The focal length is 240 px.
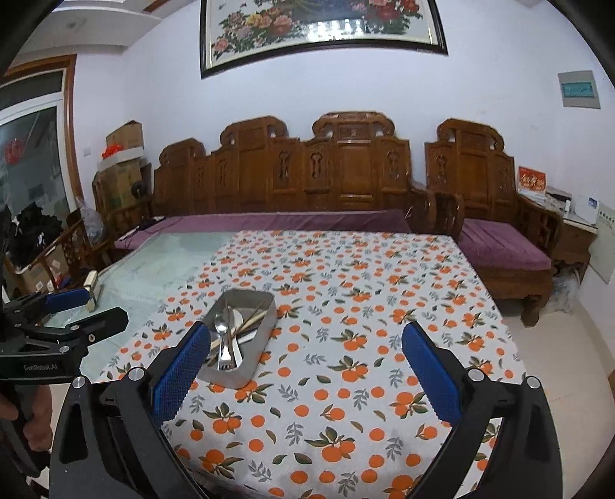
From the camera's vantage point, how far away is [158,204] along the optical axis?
182.5 cm

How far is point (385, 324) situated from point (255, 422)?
0.302 metres

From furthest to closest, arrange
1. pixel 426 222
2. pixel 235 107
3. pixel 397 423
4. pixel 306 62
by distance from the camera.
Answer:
pixel 235 107 → pixel 306 62 → pixel 426 222 → pixel 397 423

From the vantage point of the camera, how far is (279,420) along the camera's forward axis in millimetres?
285

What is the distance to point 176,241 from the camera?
0.959 metres

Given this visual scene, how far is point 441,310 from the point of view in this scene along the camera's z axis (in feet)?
1.485

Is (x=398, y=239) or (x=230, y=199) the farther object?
(x=230, y=199)

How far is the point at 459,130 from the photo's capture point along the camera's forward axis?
1.104m

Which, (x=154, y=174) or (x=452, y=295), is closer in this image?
(x=452, y=295)

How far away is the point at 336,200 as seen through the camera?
1.449 meters

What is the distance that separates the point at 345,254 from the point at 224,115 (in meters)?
1.497

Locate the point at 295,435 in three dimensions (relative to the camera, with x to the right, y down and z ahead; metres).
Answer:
(-0.014, 0.244, 0.260)

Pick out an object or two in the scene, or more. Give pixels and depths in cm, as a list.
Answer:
- wooden armchair (507, 245): 83.8 cm

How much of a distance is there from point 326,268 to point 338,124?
1.111 meters

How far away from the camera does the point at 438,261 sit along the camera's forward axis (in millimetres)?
627

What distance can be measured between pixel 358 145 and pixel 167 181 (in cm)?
159.7

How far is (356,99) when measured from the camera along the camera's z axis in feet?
4.051

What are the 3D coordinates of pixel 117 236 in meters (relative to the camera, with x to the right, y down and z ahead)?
(-1.493, -0.180, 1.437)
